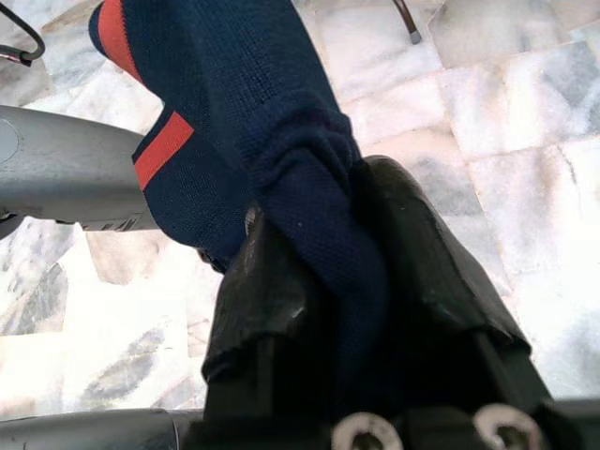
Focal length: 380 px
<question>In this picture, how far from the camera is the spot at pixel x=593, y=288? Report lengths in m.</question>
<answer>0.717</answer>
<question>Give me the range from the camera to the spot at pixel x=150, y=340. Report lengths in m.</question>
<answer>0.902</answer>
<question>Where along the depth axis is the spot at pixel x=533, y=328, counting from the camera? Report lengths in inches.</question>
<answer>28.4</answer>
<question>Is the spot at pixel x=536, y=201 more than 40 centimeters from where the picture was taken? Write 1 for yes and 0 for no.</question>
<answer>1</answer>
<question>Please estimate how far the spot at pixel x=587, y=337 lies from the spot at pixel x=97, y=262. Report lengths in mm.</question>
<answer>1123</answer>
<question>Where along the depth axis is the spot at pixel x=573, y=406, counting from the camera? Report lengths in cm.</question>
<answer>6.7</answer>
